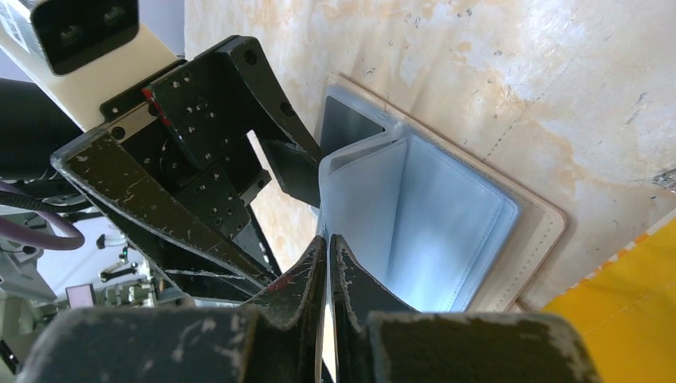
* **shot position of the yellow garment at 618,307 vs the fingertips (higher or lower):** lower
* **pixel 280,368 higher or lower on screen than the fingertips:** lower
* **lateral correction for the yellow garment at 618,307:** right: 3.4 in
